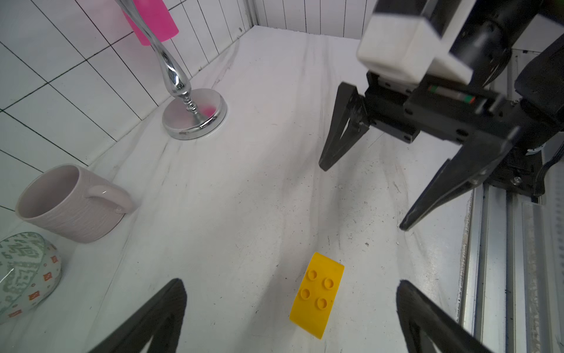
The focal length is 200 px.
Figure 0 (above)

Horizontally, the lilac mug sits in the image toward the left.
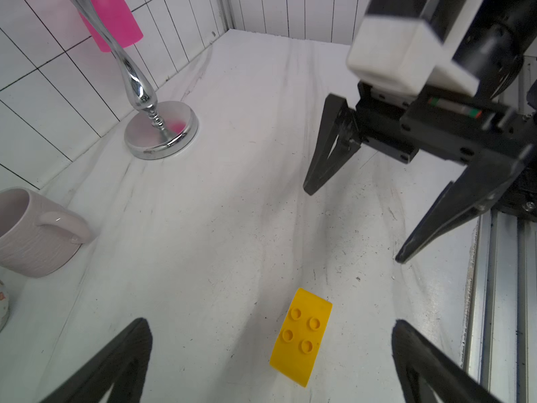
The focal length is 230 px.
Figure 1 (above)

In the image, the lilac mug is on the left.
